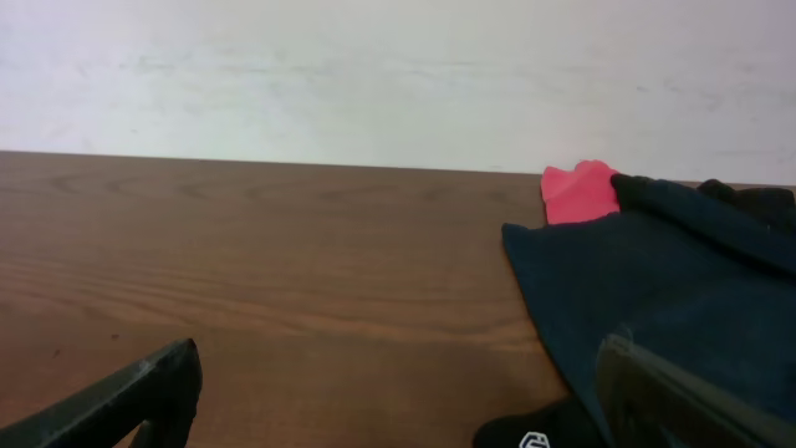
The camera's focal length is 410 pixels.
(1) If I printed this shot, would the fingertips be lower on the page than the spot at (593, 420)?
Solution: no
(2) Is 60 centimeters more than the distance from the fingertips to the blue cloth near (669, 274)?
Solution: yes
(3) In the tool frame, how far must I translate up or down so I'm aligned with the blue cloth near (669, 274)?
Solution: down: 11.3 centimeters
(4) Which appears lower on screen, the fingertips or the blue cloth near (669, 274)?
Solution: the fingertips
